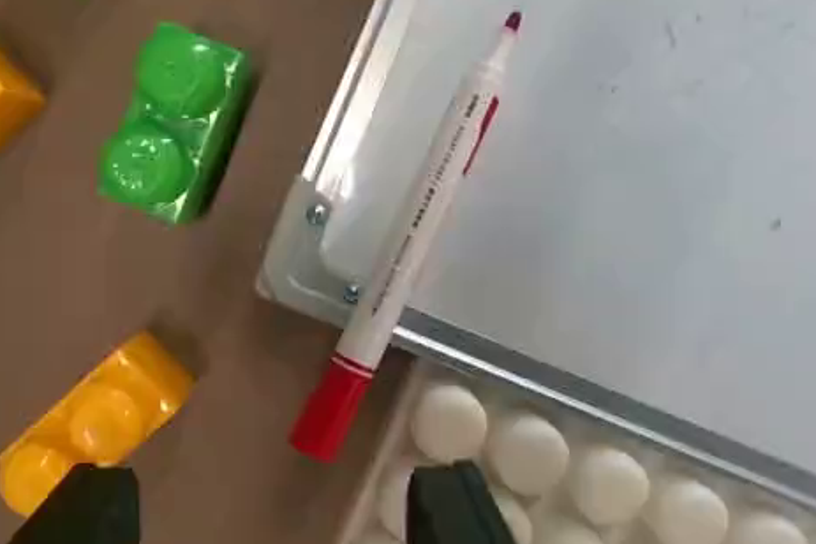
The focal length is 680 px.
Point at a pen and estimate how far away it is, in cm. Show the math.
Position in the image: (416, 236)
Opposite edges: (308, 454), (519, 18)
Apparent span = √((519 - 308)² + (454 - 18)²) = 484 px
Physical span ≈ 16.4 cm
Distance = focal length · physical span / apparent span = 680 · 16.4 / 484 = 23.0 cm
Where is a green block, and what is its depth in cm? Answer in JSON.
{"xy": [170, 120], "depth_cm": 22.6}
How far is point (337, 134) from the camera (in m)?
0.237
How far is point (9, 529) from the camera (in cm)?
28.8
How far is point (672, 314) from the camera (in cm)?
24.6
